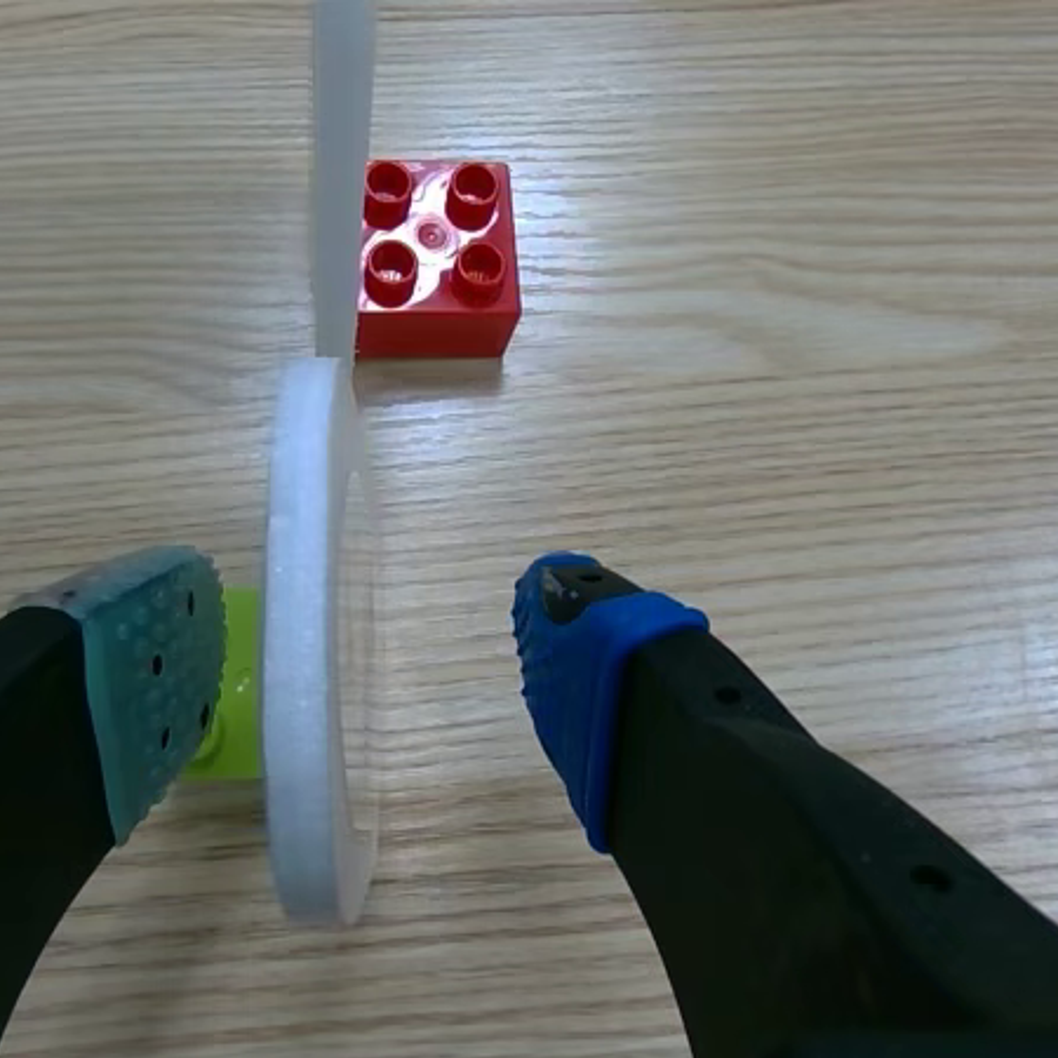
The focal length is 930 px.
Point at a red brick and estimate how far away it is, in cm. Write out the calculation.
Location: (440, 290)
Edge pixels: (439, 163), (439, 358)
Size in the image = 358 - 163 = 195 px
Physical size: about 3.8 cm
Distance from the camera = focal length * physical size / size in the image = 930 * 3.8 / 195 = 18.1 cm
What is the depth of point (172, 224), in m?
0.20
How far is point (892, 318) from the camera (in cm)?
20.6
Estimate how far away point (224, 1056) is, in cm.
16.7
